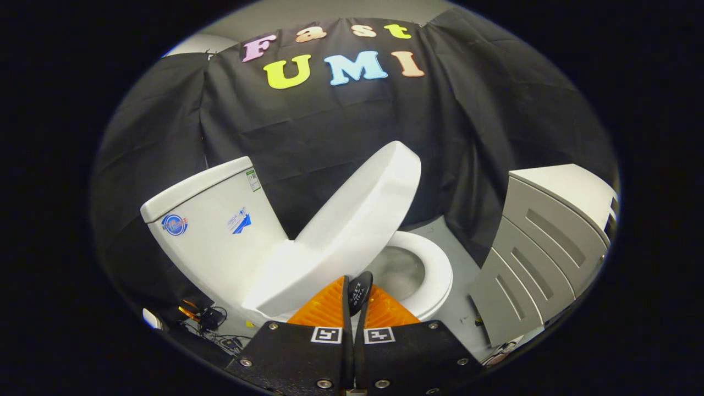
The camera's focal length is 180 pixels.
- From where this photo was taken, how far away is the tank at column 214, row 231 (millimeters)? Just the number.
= 273
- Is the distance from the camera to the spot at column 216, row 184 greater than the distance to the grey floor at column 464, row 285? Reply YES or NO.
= NO
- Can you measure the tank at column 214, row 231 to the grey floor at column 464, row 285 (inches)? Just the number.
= 35.9
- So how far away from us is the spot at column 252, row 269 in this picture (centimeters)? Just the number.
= 34.7
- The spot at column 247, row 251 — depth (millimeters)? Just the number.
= 349
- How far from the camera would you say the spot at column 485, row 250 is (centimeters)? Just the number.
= 81.5
